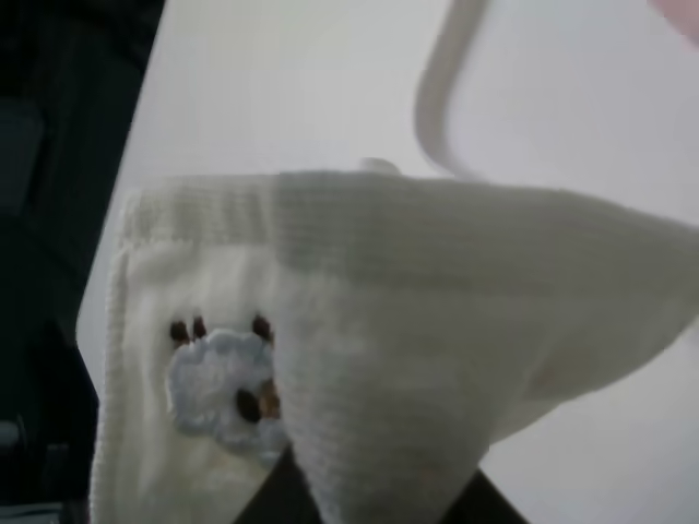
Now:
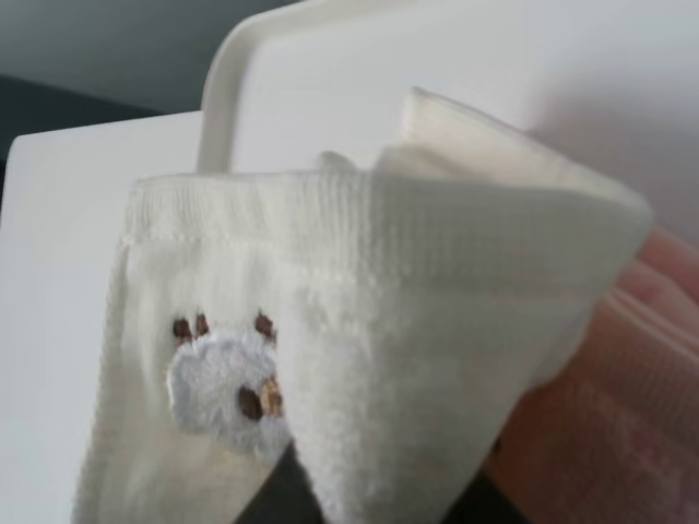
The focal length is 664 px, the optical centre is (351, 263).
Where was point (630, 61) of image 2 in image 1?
out of view
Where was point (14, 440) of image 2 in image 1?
[200, 29]
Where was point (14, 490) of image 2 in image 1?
[188, 81]
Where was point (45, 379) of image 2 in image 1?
out of view
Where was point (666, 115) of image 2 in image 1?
out of view
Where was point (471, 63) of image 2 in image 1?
out of view
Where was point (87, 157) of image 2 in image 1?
out of view
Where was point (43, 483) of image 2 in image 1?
[232, 68]
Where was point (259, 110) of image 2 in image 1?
out of view
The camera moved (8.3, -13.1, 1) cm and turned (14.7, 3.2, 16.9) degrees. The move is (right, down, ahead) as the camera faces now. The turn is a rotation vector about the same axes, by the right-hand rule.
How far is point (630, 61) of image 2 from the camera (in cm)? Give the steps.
Match in image 1: out of view, so can't triangulate
Estimated depth ~ 17.0 cm
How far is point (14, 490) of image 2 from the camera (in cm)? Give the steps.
Match in image 1: (188, 81)
Lens distortion: small
Without the rotation = (188, 81) rotated by (-14.7, -3.2, -16.9) degrees = (132, 311)
Disparity in y = 311 - 490 = -179 px
Pixels from centre = 311 - 263 = 48 px
Depth = (focal length * move down - pixels from centre * move ahead) / disparity = (664 * (-13.1) - 48 * 1) / (-179) = (-8698.4 - 48) / (-179) = -8746.4 / (-179) = 48.9 cm
